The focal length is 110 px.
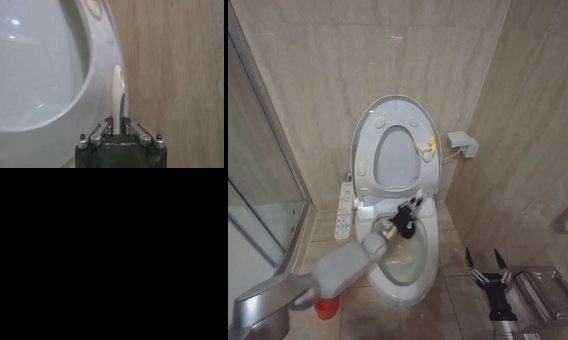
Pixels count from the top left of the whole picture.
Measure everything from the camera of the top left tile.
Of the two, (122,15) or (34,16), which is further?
(122,15)

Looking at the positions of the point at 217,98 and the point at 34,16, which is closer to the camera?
the point at 34,16

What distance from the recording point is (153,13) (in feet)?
1.707

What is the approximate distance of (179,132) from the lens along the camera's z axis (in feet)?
1.434

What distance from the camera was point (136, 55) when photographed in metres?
0.577

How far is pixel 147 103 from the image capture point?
52.7cm

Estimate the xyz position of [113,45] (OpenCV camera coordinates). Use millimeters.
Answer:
(1, -67, 252)

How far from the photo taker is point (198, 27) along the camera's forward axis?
40.9 centimetres

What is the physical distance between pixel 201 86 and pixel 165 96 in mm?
122

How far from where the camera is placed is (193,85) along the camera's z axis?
41.2cm

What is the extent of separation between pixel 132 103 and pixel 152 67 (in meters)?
0.169

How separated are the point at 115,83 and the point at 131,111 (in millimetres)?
407

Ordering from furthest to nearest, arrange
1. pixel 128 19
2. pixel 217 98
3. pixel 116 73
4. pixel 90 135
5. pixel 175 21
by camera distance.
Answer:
pixel 128 19, pixel 175 21, pixel 217 98, pixel 116 73, pixel 90 135

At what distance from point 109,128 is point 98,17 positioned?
0.175m

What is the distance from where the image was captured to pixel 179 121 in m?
0.439

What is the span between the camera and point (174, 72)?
1.496 feet

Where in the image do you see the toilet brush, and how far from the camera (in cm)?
(117, 100), 19.0 cm

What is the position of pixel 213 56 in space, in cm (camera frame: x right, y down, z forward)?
(33.7, -7.4, 37.9)
